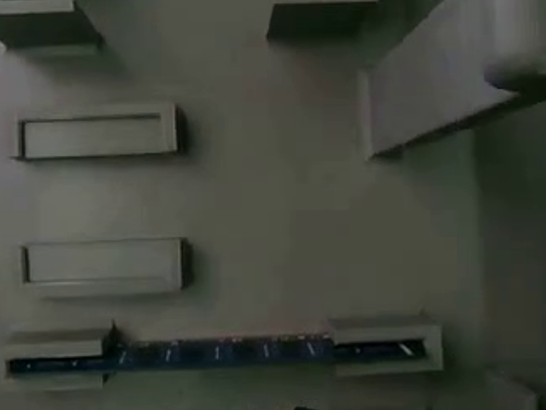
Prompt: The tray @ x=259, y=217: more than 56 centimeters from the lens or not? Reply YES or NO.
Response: NO

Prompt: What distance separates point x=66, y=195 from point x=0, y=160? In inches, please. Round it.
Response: 1 inch

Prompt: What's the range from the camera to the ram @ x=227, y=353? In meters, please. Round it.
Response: 0.22 meters

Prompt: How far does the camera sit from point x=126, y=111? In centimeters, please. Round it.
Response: 22 centimeters

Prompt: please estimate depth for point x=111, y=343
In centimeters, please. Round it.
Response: 23 centimeters

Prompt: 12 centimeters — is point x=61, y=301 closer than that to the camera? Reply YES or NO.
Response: NO

